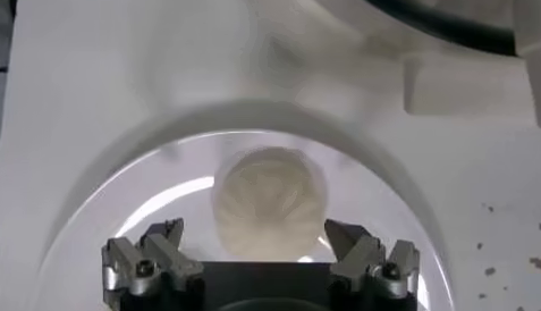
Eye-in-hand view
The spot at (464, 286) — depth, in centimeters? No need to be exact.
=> Approx. 32cm
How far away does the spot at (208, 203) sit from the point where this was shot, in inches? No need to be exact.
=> Approx. 11in
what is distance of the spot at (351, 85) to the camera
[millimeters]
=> Approx. 310mm
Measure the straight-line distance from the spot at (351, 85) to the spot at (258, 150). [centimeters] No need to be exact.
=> Approx. 10cm
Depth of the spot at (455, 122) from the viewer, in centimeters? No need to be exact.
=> Approx. 32cm
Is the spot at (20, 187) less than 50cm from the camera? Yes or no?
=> Yes
